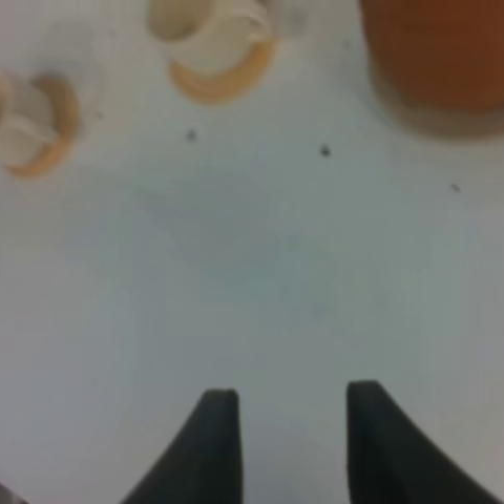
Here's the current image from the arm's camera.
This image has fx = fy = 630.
I need to point straight at the orange coaster at (216, 89). How much left/right, how much up/down? A rough figure will do.
Answer: 3 cm to the left and 2 cm up
Would the orange coaster at (216, 89) remain out ahead of the end effector after it moves 13 cm forward?
Answer: yes
